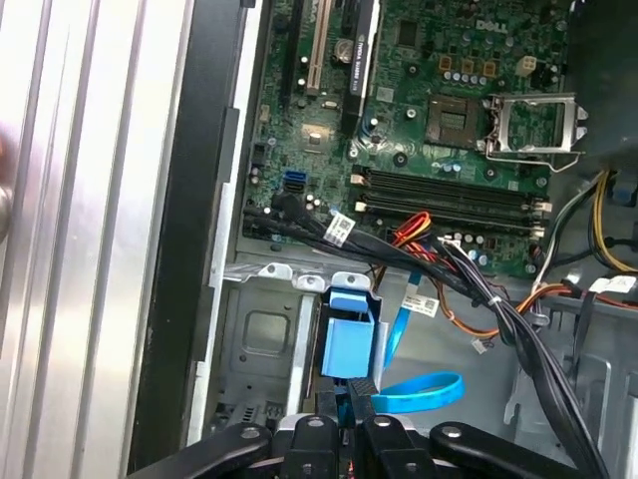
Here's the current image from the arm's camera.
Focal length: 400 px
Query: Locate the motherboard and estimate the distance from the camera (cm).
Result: (449, 119), 32.2 cm
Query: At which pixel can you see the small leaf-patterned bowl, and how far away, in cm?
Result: Not visible
